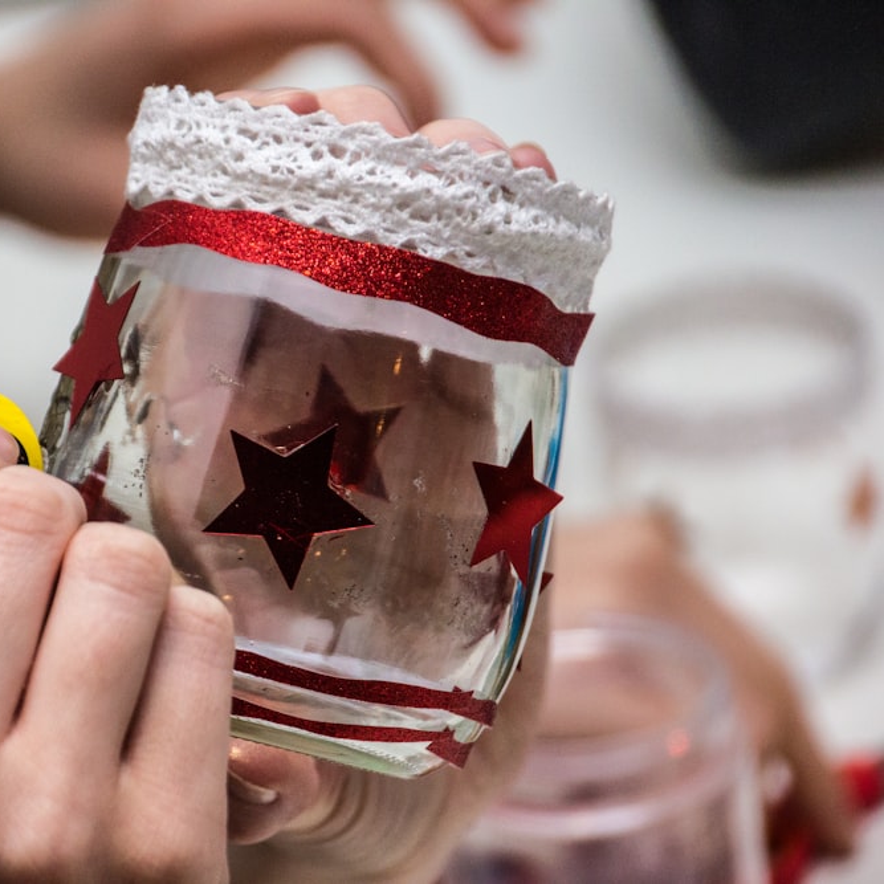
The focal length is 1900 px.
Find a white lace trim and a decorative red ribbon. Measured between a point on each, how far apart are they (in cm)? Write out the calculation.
White lace trim: at (373, 190), depth ≈ 25.8 cm
Decorative red ribbon: at (361, 272), depth ≈ 26.2 cm
Difference in the image plane ≈ 1.1 cm
Depth difference = 26.2 - 25.8 = 0.4 cm
Total distance = sqrt(difference in the image plane^2 + depth difference^2) = sqrt(1.1^2 + 0.4^2) = 1.2 cm
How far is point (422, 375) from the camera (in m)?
0.27
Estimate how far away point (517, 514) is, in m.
0.27
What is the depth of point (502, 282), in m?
0.27
